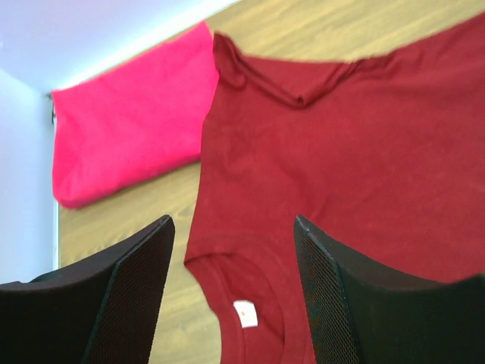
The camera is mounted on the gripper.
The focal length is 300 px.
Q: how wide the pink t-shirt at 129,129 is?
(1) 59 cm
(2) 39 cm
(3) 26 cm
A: 3
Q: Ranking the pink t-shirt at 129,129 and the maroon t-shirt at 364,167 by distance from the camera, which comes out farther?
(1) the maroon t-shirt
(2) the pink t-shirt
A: 2
